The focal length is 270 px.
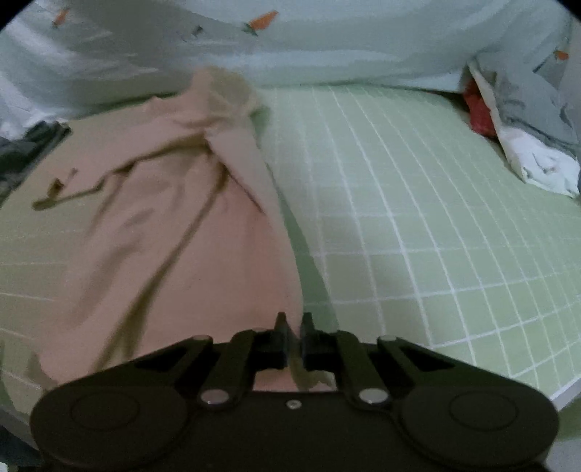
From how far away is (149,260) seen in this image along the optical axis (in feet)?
0.725

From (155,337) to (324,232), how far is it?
172mm

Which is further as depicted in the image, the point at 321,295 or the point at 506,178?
the point at 506,178

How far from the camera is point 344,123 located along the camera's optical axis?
1.264 ft

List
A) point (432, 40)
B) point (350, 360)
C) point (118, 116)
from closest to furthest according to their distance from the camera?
point (350, 360) < point (432, 40) < point (118, 116)

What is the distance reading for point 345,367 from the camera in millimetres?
68

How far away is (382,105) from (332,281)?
1.330 feet

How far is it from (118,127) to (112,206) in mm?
277

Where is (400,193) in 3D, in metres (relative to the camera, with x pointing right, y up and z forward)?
(0.117, 0.067, 0.288)

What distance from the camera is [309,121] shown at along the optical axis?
1.267 feet

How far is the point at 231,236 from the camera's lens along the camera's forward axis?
24.0 centimetres

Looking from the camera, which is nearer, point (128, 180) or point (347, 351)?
point (347, 351)

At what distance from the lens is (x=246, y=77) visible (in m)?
0.458

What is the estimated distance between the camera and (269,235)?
0.793ft

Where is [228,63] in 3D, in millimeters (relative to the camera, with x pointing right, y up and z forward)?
(-134, 369, 423)

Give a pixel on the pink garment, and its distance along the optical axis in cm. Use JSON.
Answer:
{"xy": [174, 225], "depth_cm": 24.6}

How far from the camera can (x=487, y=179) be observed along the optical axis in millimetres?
325

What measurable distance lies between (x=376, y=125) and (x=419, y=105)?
7.41 inches
